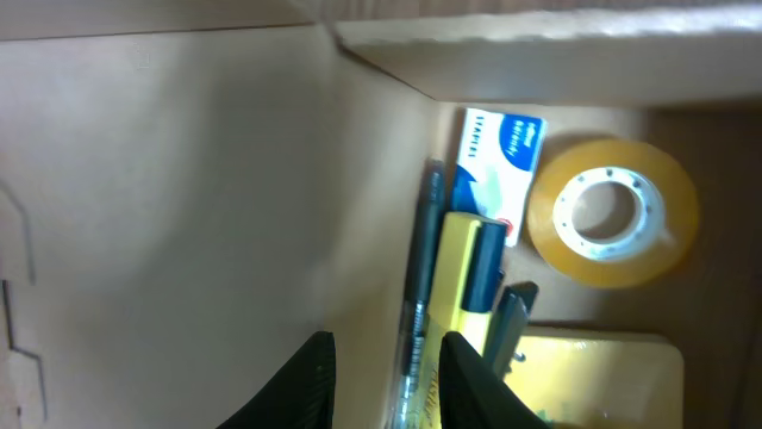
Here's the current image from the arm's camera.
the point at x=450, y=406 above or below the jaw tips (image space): Below.
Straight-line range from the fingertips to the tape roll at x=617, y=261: 10.1 centimetres.
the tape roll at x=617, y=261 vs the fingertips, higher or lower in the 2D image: Higher.
